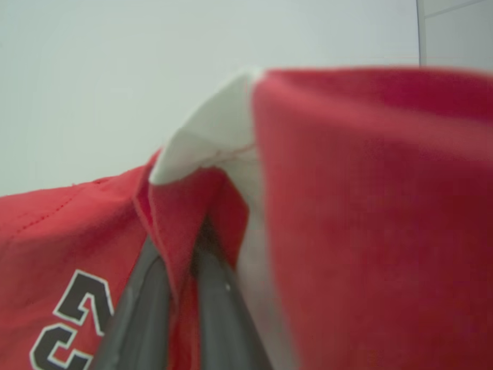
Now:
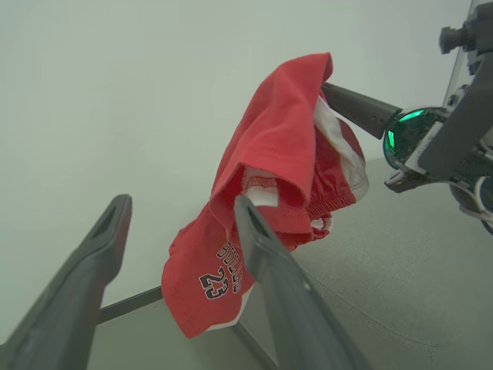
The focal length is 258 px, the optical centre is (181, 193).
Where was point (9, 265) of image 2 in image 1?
out of view
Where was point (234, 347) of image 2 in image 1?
out of view
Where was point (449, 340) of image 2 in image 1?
out of view
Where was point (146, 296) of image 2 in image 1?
out of view
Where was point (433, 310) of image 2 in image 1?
out of view
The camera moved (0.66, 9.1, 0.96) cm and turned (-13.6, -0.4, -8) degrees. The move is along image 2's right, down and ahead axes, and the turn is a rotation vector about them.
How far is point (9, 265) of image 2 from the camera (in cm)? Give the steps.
Same point in image 1: out of view, so can't triangulate
Estimated depth ≈ 55.6 cm
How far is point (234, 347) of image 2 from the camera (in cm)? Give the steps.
Same point in image 1: out of view, so can't triangulate
Estimated depth ≈ 66.5 cm
